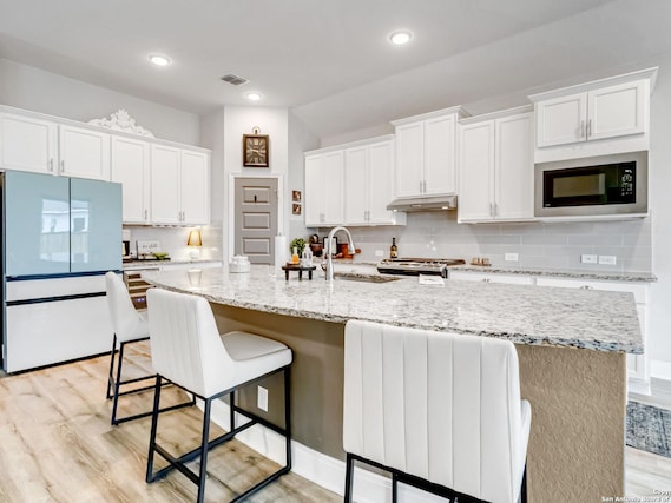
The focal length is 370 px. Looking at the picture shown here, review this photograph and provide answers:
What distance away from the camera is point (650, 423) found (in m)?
2.43

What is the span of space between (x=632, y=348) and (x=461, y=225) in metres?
3.42

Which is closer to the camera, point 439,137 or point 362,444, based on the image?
point 362,444

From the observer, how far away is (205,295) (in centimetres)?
173

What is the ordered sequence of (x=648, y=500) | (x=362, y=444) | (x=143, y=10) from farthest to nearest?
(x=143, y=10) > (x=648, y=500) > (x=362, y=444)

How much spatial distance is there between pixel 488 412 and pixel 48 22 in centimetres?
426

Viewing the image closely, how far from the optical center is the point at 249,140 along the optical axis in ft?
16.4

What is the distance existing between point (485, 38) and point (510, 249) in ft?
6.67

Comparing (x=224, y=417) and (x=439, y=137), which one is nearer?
(x=224, y=417)

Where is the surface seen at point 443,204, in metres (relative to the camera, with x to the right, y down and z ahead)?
(1.15, -0.50, 3.98)

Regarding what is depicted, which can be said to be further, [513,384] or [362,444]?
[362,444]

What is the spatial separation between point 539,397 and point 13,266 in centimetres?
393

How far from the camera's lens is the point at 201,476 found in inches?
58.8

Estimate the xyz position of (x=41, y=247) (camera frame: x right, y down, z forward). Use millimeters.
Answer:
(-2633, -32, 3244)

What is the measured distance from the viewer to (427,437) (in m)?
0.99

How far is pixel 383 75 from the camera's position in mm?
4118

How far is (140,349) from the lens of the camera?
155 inches

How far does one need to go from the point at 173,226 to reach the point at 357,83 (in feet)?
10.0

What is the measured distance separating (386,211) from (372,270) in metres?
0.75

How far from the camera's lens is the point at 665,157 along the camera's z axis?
10.6 feet

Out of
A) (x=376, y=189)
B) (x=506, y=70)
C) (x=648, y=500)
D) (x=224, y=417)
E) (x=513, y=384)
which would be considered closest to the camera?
(x=513, y=384)

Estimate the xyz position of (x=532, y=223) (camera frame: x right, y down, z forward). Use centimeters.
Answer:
(197, -28, 377)

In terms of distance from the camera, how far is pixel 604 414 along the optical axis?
1.20 meters
